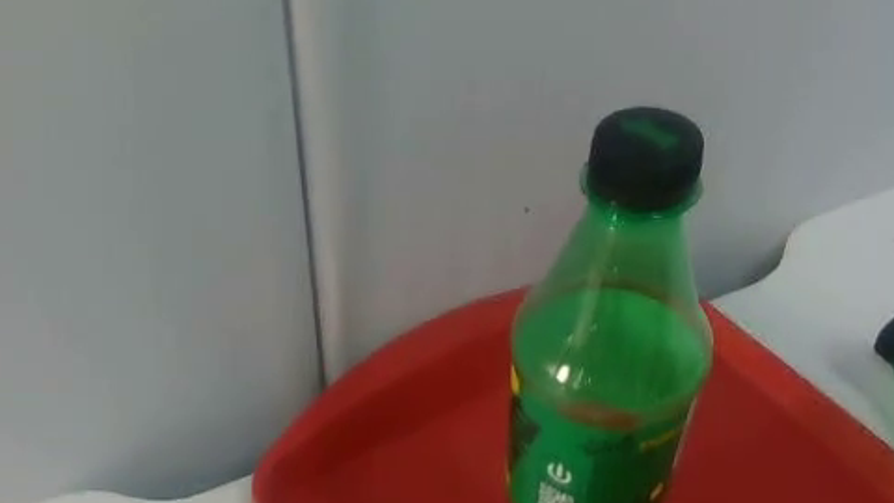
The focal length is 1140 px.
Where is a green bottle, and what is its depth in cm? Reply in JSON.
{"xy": [611, 351], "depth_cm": 33.3}
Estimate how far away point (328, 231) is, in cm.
49.5
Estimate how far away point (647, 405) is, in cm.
33.9
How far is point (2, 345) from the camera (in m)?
0.463
